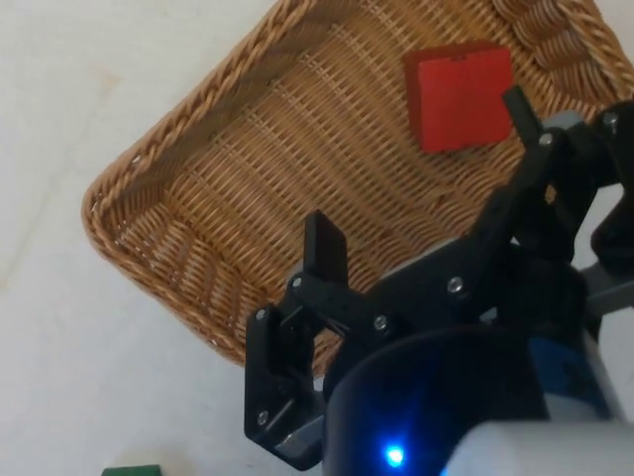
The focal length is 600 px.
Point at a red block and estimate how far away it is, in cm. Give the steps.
Position in the image: (458, 95)
Edges: (455, 45), (466, 145)
Size in the image = √((466 − 455)² + (145 − 45)²) = 101 px
Actual size ≈ 5.9 cm
Depth = focal length × actual size ÷ size in the image = 600 × 5.9 ÷ 101 = 35.0 cm
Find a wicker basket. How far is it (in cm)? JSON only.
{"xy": [150, 168], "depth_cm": 35.4}
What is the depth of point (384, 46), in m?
0.37
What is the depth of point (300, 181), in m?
0.40
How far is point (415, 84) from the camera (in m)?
0.34
